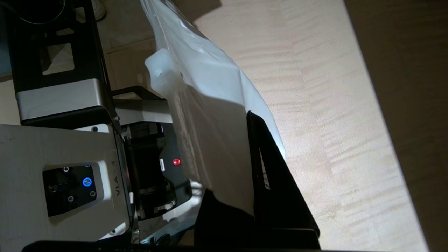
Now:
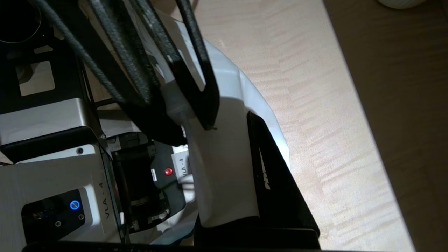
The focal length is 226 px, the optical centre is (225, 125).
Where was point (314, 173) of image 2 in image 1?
[323, 153]
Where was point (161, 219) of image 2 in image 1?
[167, 209]
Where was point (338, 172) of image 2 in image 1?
[348, 154]
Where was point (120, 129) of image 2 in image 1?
[132, 118]
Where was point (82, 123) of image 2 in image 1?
[98, 103]
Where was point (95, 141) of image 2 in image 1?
[109, 121]
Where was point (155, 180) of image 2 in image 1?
[163, 169]
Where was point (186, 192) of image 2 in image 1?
[193, 183]
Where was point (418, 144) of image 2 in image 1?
[431, 130]
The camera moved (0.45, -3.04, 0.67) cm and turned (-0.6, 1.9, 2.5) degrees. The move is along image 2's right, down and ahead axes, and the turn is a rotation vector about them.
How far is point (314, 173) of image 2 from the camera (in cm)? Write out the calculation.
Same point in image 1: (323, 153)
Lens distortion: small
Without the rotation = (323, 153) rotated by (0.6, -1.9, -2.5) degrees = (315, 146)
Shift in y = 146 - 173 = -27 px
Pixels from centre = 146 - 125 = 21 px
Depth = (focal length * move down - pixels from centre * move ahead) / shift = (226 * (-3.04) - 21 * 0.67) / (-27) = (-687.04 - 14.07) / (-27) = -701.11 / (-27) = 26.0 cm
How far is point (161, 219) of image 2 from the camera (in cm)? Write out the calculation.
Same point in image 1: (167, 209)
Lens distortion: small
Without the rotation = (167, 209) rotated by (0.6, -1.9, -2.5) degrees = (163, 210)
Shift in y = 210 - 219 = -9 px, too small to triangulate
Depth by eye ~ 79.5 cm
